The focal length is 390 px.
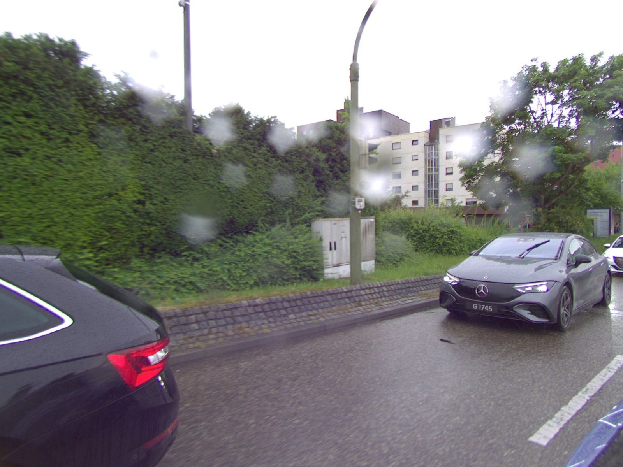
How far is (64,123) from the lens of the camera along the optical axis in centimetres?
536

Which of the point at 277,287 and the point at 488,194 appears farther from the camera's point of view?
the point at 488,194

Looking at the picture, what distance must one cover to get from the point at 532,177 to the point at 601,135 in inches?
161

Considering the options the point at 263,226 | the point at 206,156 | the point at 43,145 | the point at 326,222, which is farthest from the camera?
the point at 326,222

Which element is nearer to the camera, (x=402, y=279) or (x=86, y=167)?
(x=86, y=167)

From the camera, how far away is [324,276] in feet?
27.6

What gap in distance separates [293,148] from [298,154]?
30cm

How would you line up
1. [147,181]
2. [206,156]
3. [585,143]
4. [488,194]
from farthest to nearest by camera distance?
[488,194], [585,143], [206,156], [147,181]

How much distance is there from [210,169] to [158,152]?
39.0 inches

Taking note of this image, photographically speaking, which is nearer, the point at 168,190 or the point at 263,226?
the point at 168,190

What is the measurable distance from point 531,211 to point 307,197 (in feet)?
55.3

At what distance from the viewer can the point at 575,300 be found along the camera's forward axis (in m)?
6.32

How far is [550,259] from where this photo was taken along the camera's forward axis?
6.60 metres

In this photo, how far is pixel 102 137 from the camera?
5.78 m

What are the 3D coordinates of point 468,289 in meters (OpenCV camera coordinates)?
(2.61, 0.90, 6.53)

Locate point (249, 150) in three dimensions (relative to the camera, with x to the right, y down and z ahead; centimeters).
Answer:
(-133, -169, 816)

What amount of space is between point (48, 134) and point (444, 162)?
6983cm

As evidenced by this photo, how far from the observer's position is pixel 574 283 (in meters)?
6.39

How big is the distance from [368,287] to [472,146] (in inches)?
700

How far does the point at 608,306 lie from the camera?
797 centimetres

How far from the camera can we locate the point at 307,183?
9250 mm

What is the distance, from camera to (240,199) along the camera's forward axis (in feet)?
25.1

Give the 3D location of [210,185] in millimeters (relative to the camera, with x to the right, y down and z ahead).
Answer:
(-1881, -852, 7082)
